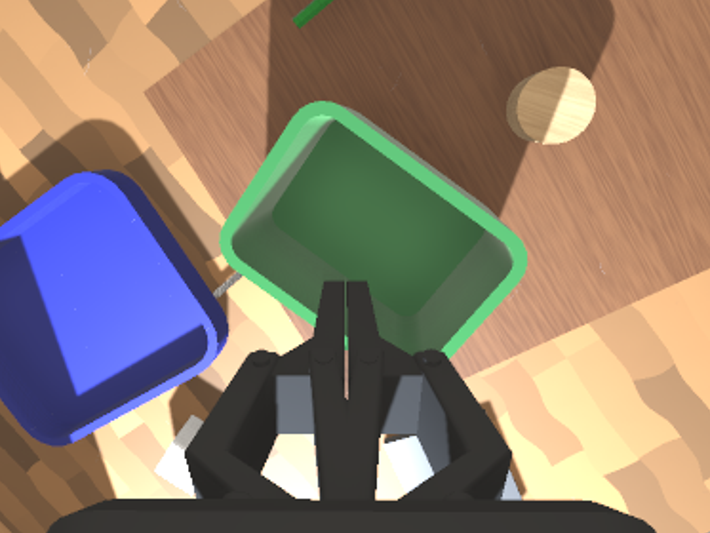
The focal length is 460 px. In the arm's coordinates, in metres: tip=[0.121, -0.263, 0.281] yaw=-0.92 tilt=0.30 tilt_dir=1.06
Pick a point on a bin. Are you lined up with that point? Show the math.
Bin: pixel (372, 233)
Going straight down, the gripper lands at: (377, 207)
Error right in the picture ≈ -0.005 m
Error up in the picture ≈ -0.019 m
Picture right, in the arm's axes = (cos(yaw), sin(yaw)) = (cos(-0.92), sin(-0.92)) = (0.606, -0.796)
Picture up, in the arm's axes = (-sin(yaw), cos(yaw)) = (0.796, 0.606)
Move = error right × picture right + error up × picture up = -0.005 × (0.606, -0.796) + (-0.019) × (0.796, 0.606) = (-0.018, -0.008) m
Goal = tip + move = (0.121, -0.263) + (-0.018, -0.008) = (0.103, -0.271) m
Distance to move = √((-0.018)² + (-0.008)²) = 0.01970 m
Lined up (within 0.02 m)? 0.01970 < 0.02, so yes
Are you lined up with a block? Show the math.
Block: pixel (176, 457)
Going straight down, the gripper lands at: (377, 207)
Error right in the picture ≈ -0.159 m
Error up in the picture ≈ -0.198 m
Picture right, in the arm's axes = (cos(yaw), sin(yaw)) = (cos(-0.92), sin(-0.92)) = (0.606, -0.796)
Picture up, in the arm's axes = (-sin(yaw), cos(yaw)) = (0.796, 0.606)
Move = error right × picture right + error up × picture up = -0.159 × (0.606, -0.796) + (-0.198) × (0.796, 0.606) = (-0.254, 0.007) m
Goal = tip + move = (0.121, -0.263) + (-0.254, 0.007) = (-0.133, -0.256) m
Distance to move = √((-0.254)² + 0.007²) = 0.254 m
Lined up (within 0.02 m)? 0.254 ≥ 0.02, so no
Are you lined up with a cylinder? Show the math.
Cylinder: pixel (551, 105)
Going straight down, the gripper lands at: (377, 207)
Error right in the picture ≈ 0.105 m
Error up in the picture ≈ 0.067 m
Picture right, in the arm's axes = (cos(yaw), sin(yaw)) = (cos(-0.92), sin(-0.92)) = (0.606, -0.796)
Picture up, in the arm's axes = (-sin(yaw), cos(yaw)) = (0.796, 0.606)
Move = error right × picture right + error up × picture up = 0.105 × (0.606, -0.796) + 0.067 × (0.796, 0.606) = (0.117, -0.043) m
Goal = tip + move = (0.121, -0.263) + (0.117, -0.043) = (0.238, -0.306) m
Distance to move = √(0.117² + (-0.043)²) = 0.125 m
Lined up (within 0.02 m)? 0.125 ≥ 0.02, so no
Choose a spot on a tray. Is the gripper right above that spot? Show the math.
Tray: pixel (80, 307)
Going straight down, the gripper lands at: (377, 207)
Error right in the picture ≈ -0.250 m
Error up in the picture ≈ -0.087 m
Picture right, in the arm's axes = (cos(yaw), sin(yaw)) = (cos(-0.92), sin(-0.92)) = (0.606, -0.796)
Picture up, in the arm's axes = (-sin(yaw), cos(yaw)) = (0.796, 0.606)
Move = error right × picture right + error up × picture up = -0.250 × (0.606, -0.796) + (-0.087) × (0.796, 0.606) = (-0.221, 0.146) m
Goal = tip + move = (0.121, -0.263) + (-0.221, 0.146) = (-0.100, -0.117) m
Distance to move = √((-0.221)² + 0.146²) = 0.265 m
Lined up (within 0.02 m)? 0.265 ≥ 0.02, so no
